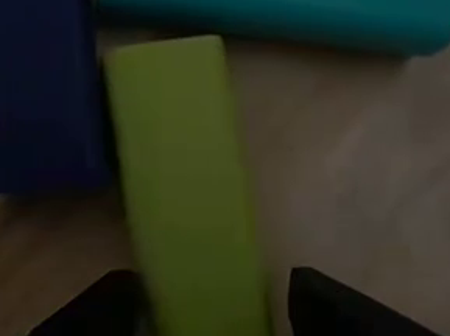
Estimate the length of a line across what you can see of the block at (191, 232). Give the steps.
True size ≈ 2.3 cm
Edge pixels: (135, 243), (253, 221)
Apparent size = sqrt((253 - 135)^2 + (243 - 221)^2) = 120 px
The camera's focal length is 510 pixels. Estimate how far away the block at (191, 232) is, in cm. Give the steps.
Distance from the camera = focal length * true size / apparent size = 510 * 2.3 / 120 = 9.8 cm
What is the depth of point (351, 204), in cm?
11.8
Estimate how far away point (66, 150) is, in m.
0.09
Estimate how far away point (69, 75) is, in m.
0.09
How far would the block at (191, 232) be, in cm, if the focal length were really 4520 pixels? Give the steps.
Distance from the camera = focal length * true size / apparent size = 4520 * 2.3 / 120 = 86.6 cm
